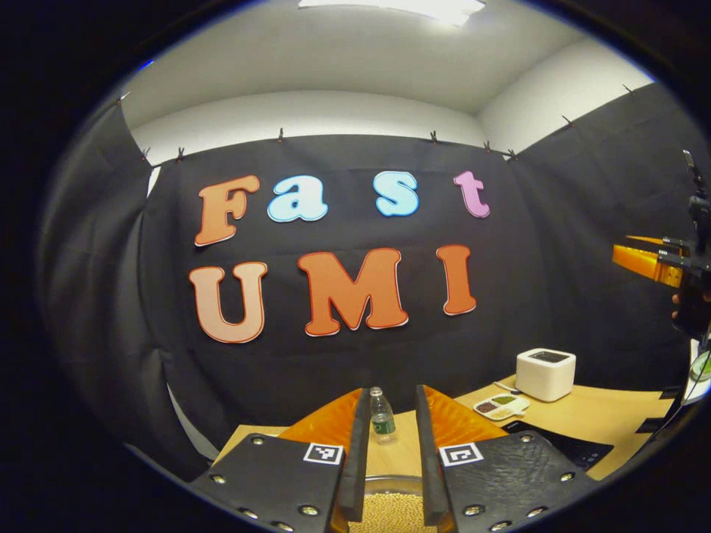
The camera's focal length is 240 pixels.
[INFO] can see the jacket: false
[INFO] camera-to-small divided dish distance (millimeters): 494
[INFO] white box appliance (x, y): 544,374
